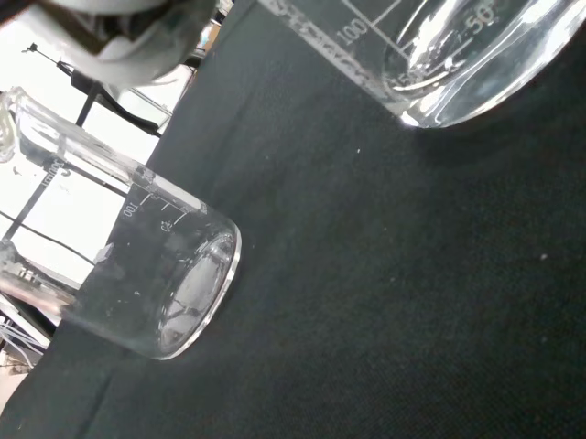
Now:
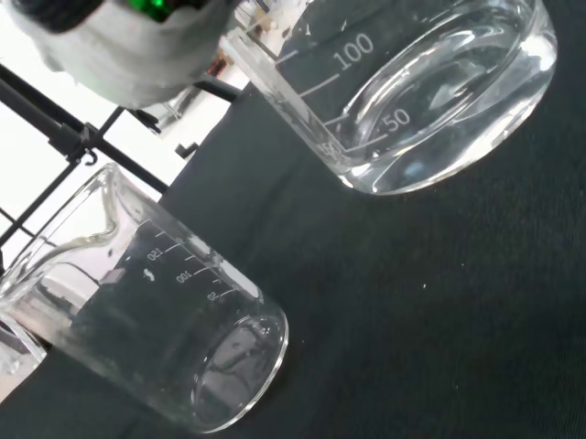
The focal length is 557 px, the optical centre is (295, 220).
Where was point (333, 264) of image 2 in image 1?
[281, 170]
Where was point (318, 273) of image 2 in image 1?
[268, 183]
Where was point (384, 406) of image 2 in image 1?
[318, 277]
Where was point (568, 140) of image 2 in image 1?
out of view
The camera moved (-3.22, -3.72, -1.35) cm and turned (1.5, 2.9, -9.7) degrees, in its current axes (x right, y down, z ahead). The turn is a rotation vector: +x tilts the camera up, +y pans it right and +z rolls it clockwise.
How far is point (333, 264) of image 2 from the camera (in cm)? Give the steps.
Same point in image 1: (281, 170)
Lens distortion: small
Without the rotation = (281, 170) rotated by (-1.5, -2.9, 9.7) degrees = (260, 180)
Shift in y = 180 - 264 = -84 px
Pixels from centre = 180 - 220 = -40 px
Depth = (focal length * move down - pixels from centre * move ahead) / shift = (557 * (-3.72) - (-40) * (-1.35)) / (-84) = (-2072.04 - 54) / (-84) = -2126.04 / (-84) = 25.3 cm
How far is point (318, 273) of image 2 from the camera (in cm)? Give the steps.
Same point in image 1: (268, 183)
Lens distortion: small
Without the rotation = (268, 183) rotated by (-1.5, -2.9, 9.7) degrees = (245, 191)
Shift in y = 191 - 273 = -82 px
Pixels from centre = 191 - 220 = -29 px
Depth = (focal length * move down - pixels from centre * move ahead) / shift = (557 * (-3.72) - (-29) * (-1.35)) / (-82) = (-2072.04 - 39.15) / (-82) = -2111.19 / (-82) = 25.7 cm
